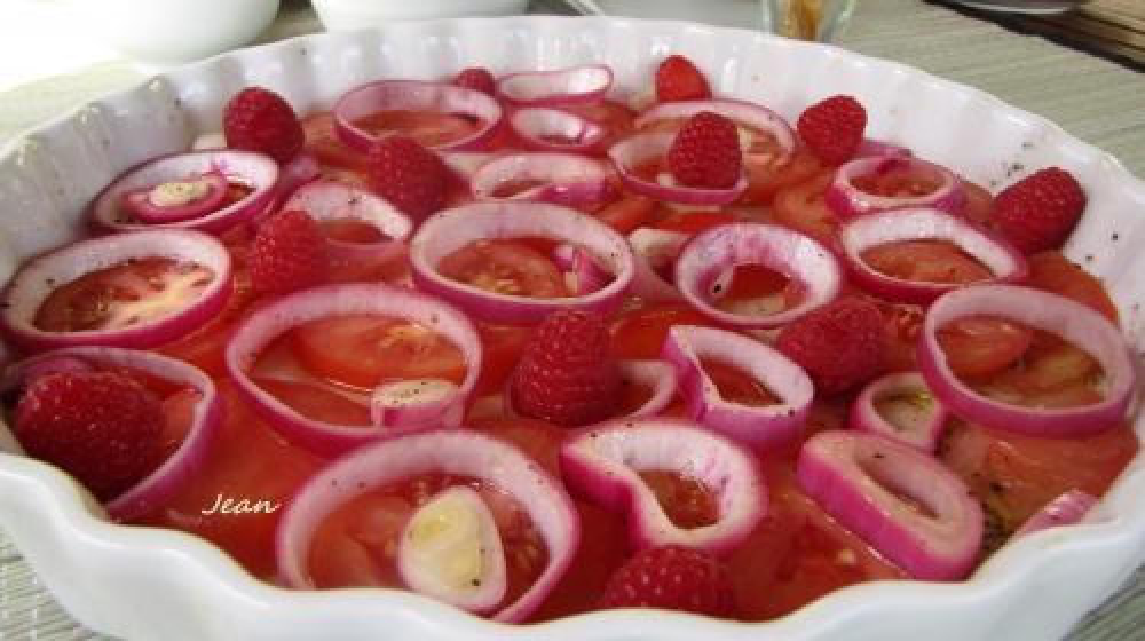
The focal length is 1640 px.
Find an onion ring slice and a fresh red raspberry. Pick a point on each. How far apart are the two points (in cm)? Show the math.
Onion ring slice: pixel (433, 461), depth ≈ 26.5 cm
Fresh red raspberry: pixel (92, 426), depth ≈ 25.7 cm
Difference across the image ≈ 5.3 cm
Depth difference = 26.5 − 25.7 = 0.8 cm
Total distance = √(difference across the image² + depth difference²) = √(5.3² + 0.8²) = 5.4 cm
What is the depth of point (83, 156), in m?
0.348
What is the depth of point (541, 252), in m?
0.331
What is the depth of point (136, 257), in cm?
32.3
